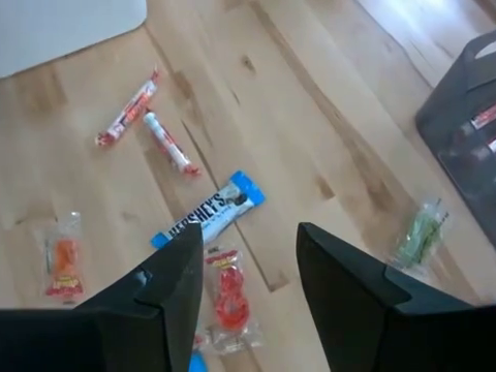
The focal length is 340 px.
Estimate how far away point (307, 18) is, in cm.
34.7
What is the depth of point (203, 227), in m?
0.266
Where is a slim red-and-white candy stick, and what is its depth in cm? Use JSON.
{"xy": [179, 158], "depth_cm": 28.7}
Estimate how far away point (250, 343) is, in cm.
24.9
